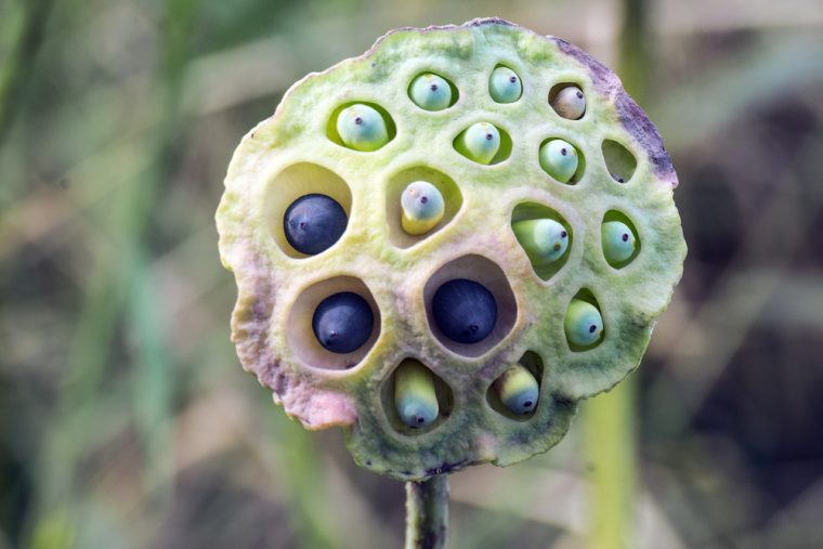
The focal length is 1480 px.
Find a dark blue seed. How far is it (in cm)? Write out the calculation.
Position in the image: (465, 311)
Edge pixels: (438, 288), (490, 332)
Span in the image = sqrt((490 - 438)^2 + (332 - 288)^2) = 68 px
Real span: about 1.3 cm
Depth = focal length * real span / span in the image = 1480 * 1.3 / 68 = 28.3 cm
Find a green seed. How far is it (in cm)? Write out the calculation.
Position in the image: (415, 394)
Edge pixels: (408, 358), (420, 427)
Span in the image = sqrt((420 - 408)^2 + (427 - 358)^2) = 70 px
Real span: about 1.3 cm
Depth = focal length * real span / span in the image = 1480 * 1.3 / 70 = 27.5 cm
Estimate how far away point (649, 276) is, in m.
0.297
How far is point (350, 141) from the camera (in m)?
0.287
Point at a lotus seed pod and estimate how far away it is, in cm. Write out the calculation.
Position in the image: (451, 250)
Edge pixels: (246, 367), (655, 130)
Span in the image = sqrt((655 - 246)^2 + (367 - 130)^2) = 473 px
Real span: about 9.2 cm
Depth = focal length * real span / span in the image = 1480 * 9.2 / 473 = 28.8 cm
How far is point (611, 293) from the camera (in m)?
0.294
